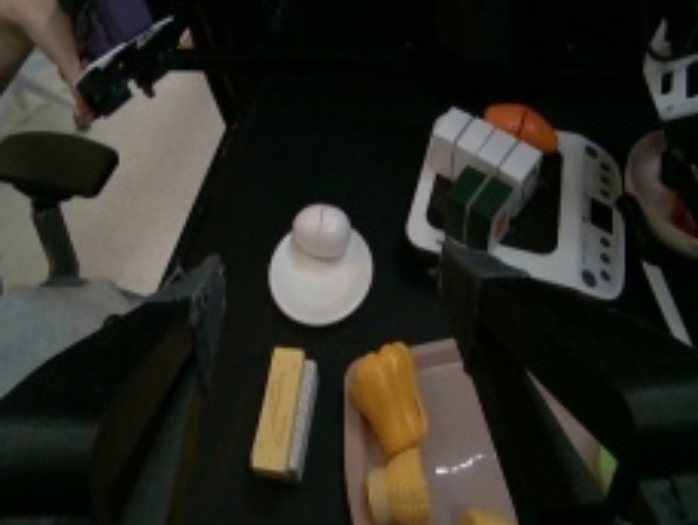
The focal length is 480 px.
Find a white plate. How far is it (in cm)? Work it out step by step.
Position in the image: (315, 288)
Edge pixels: (269, 282), (369, 277)
Size in pixels = √((369 − 269)² + (282 − 277)²) = 100 px
Actual size ≈ 9.4 cm
Distance from the camera = focal length × actual size ÷ size in pixels = 480 × 9.4 ÷ 100 = 45.1 cm
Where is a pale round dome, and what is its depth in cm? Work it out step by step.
Position in the image: (315, 233)
Edge pixels: (293, 224), (349, 238)
Size in pixels = √((349 − 293)² + (238 − 224)²) = 58 px
Actual size ≈ 5.4 cm
Distance from the camera = focal length × actual size ÷ size in pixels = 480 × 5.4 ÷ 58 = 44.7 cm
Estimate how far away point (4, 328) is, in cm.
58.5
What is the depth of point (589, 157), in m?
0.468
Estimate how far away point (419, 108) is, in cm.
58.9
